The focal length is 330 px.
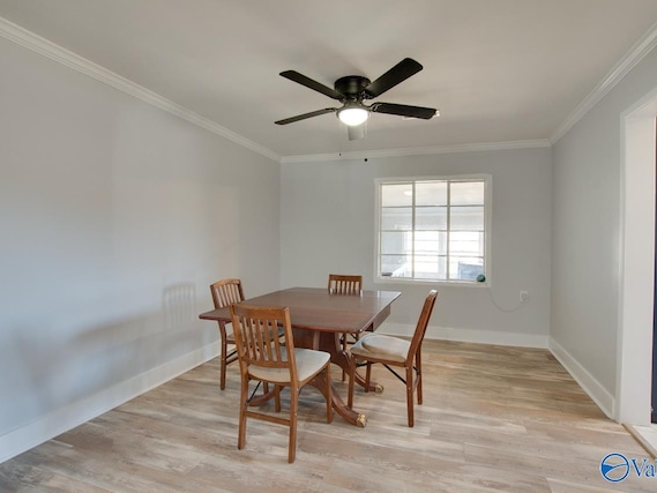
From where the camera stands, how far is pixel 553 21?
1744mm

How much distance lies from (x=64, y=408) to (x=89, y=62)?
230 centimetres

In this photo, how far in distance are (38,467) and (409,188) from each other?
4123mm

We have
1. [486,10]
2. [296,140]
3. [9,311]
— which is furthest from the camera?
[296,140]

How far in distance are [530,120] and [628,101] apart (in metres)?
1.11

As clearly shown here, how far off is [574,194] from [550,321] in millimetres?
1570

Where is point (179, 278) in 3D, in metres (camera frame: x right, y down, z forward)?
(-1.37, 0.30, 3.15)

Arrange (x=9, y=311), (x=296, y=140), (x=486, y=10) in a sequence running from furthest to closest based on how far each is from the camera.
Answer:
(x=296, y=140)
(x=9, y=311)
(x=486, y=10)

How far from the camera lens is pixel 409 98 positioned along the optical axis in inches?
108

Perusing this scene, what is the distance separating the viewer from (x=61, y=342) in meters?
2.26

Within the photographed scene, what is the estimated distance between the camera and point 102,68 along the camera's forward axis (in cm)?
242

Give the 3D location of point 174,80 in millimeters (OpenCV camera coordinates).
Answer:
(-1153, -1254, 2578)

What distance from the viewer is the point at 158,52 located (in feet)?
7.21

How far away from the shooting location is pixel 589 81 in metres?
2.38

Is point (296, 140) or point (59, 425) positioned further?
point (296, 140)

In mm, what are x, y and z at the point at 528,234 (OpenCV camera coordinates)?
(2374, -136, 3864)

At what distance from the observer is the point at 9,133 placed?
199 cm

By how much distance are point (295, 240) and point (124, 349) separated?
8.51ft

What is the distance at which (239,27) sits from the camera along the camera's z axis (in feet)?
6.26

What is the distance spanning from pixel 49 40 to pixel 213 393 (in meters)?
2.65

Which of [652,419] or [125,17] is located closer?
[125,17]

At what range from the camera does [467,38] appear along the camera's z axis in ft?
6.32
